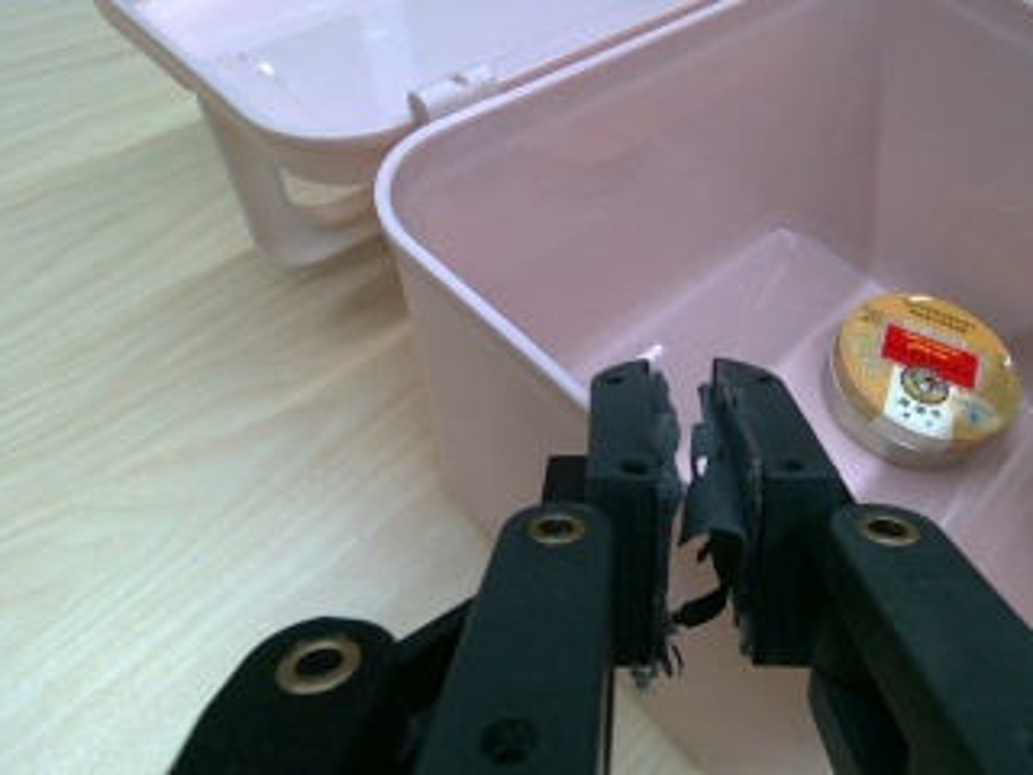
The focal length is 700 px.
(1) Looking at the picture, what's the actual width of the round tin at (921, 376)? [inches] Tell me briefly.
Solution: Measured across, the round tin at (921, 376) comes to 2.6 inches.
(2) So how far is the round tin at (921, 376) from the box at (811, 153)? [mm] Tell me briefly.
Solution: Straight-line distance, the round tin at (921, 376) to the box at (811, 153): 104 millimeters.
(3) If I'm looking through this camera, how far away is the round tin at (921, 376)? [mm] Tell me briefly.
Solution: The camera is separated from the round tin at (921, 376) by 261 millimeters.
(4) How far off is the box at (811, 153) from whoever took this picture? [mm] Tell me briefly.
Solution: Relative to the camera, the box at (811, 153) sits at a depth of 292 millimeters.
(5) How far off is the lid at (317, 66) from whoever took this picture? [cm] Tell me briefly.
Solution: In camera coordinates, the lid at (317, 66) has a depth of 23.0 centimeters.
